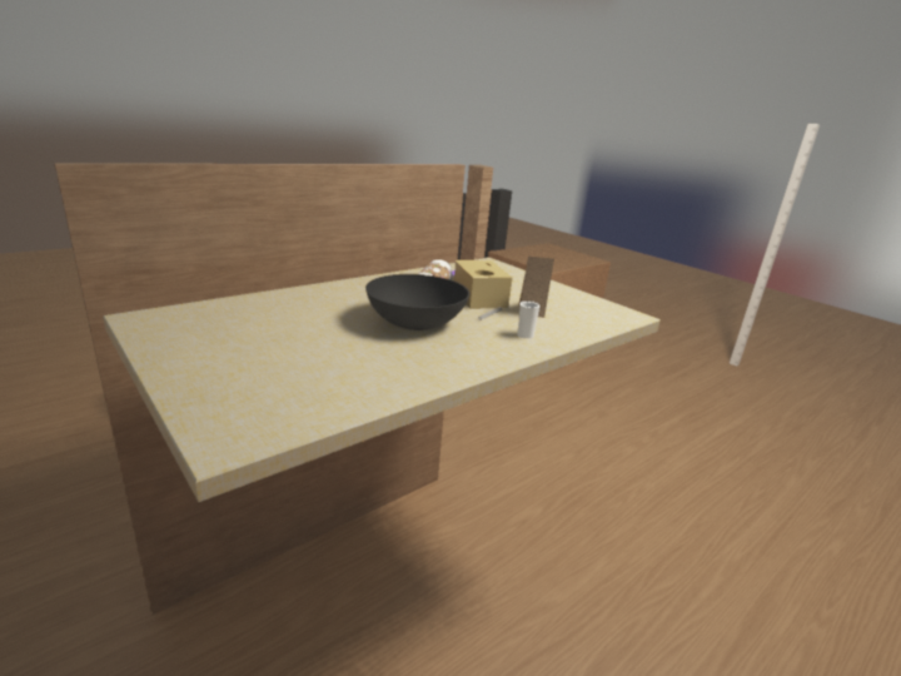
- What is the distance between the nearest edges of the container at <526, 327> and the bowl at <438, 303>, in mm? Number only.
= 97
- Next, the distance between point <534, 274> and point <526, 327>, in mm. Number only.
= 140
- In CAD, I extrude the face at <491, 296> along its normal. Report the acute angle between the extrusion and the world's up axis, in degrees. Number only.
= 90
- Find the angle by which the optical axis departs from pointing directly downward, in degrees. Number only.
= 66
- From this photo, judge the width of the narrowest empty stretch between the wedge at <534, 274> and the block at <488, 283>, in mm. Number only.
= 23
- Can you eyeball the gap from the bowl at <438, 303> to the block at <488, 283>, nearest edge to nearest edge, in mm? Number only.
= 43
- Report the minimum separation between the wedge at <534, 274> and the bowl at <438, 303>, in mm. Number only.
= 127
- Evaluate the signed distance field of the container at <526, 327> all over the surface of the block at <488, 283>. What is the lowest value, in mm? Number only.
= 127
